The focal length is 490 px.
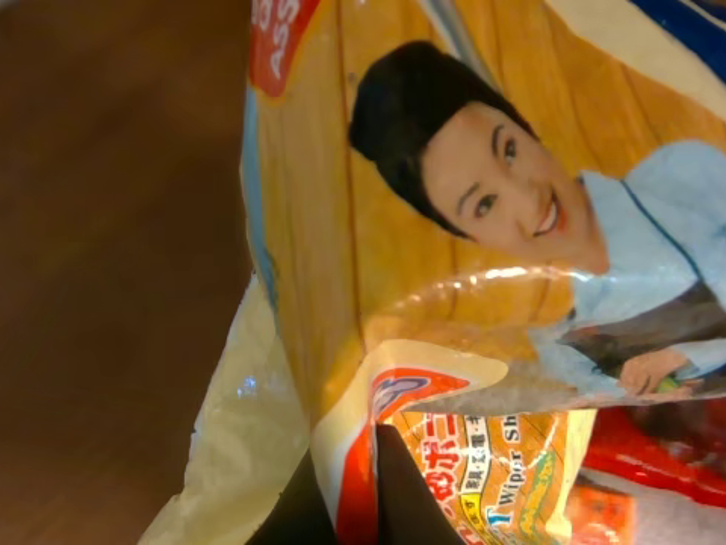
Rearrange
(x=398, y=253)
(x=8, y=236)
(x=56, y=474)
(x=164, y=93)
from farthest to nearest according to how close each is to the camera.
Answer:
(x=164, y=93), (x=8, y=236), (x=56, y=474), (x=398, y=253)

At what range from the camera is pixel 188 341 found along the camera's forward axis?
0.25 metres

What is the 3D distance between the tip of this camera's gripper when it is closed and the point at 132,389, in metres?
0.19

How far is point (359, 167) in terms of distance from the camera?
0.07 meters

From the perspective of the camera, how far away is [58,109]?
27.2 cm

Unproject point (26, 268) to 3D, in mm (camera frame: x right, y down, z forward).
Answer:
(-175, -2, 250)

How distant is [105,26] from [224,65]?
7.5cm

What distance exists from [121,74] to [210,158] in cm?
7.4

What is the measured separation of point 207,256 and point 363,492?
216mm

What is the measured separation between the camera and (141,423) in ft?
0.79

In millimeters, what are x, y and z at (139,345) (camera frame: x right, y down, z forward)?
(-114, 38, 248)

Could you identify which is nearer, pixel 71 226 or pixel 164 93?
pixel 71 226

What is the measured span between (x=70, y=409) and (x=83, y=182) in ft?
0.39

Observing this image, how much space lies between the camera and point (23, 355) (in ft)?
0.79

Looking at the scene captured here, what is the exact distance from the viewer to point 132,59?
0.28 m

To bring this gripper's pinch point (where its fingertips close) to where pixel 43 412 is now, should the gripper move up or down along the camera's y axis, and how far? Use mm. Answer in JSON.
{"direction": "down", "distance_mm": 34}

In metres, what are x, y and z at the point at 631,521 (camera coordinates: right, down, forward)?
(0.131, 0.121, 0.239)

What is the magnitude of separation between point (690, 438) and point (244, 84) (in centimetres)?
29.8

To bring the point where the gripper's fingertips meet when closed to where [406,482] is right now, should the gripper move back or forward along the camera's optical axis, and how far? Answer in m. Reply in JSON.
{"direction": "back", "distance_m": 0.025}

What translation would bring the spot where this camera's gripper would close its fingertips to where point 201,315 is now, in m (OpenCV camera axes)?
(-0.082, -0.012, 0.160)

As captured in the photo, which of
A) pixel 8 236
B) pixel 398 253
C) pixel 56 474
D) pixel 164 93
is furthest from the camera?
pixel 164 93

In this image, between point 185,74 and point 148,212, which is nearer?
point 148,212

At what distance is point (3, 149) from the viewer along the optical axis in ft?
0.86

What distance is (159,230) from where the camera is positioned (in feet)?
0.86

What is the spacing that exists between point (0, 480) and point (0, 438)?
0.063ft

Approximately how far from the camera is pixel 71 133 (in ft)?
0.88
